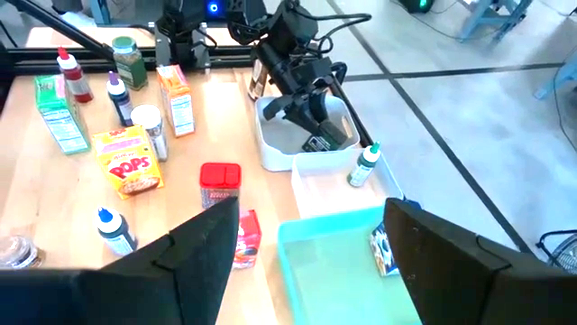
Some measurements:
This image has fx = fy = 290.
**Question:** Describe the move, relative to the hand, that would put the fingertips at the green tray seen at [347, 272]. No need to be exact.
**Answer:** Right by 9 cm / down by 29 cm / forward by 30 cm.

